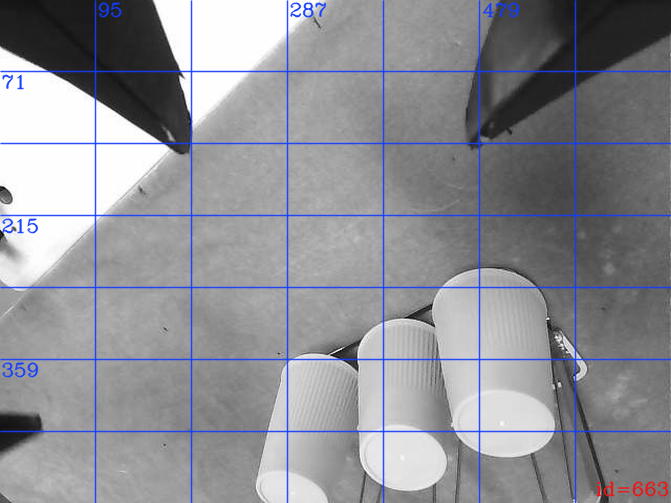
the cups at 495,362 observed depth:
28.1 centimeters
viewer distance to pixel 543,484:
48.5 centimeters
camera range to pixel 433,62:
33.5 centimeters
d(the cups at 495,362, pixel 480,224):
13.3 centimeters
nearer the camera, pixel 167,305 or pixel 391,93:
pixel 391,93
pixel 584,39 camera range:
7.6 centimeters
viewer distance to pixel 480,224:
38.0 centimeters
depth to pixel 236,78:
37.2 centimeters
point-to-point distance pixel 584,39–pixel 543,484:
52.2 centimeters
